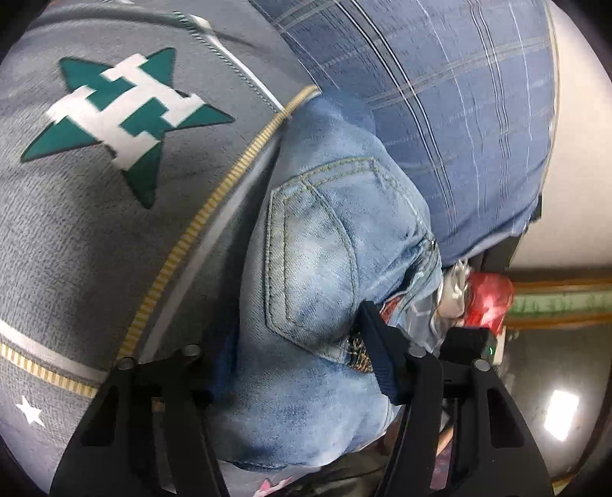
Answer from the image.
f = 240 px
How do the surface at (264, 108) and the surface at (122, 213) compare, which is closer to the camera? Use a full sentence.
The surface at (264, 108) and the surface at (122, 213) differ in depth, and the closer of them is the surface at (122, 213).
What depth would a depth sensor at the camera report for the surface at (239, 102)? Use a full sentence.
The estimated depth of the surface at (239, 102) from the camera is 12.9 centimeters.
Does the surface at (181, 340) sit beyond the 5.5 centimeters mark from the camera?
yes
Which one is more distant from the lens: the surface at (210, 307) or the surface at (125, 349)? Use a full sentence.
Between the surface at (210, 307) and the surface at (125, 349), the one lying at greater depth is the surface at (210, 307).
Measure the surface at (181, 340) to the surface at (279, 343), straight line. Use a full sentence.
Measured in 3D, the distance from the surface at (181, 340) to the surface at (279, 343) is 4.8 centimeters.
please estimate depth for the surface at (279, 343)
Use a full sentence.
The depth of the surface at (279, 343) is 10.0 centimeters.
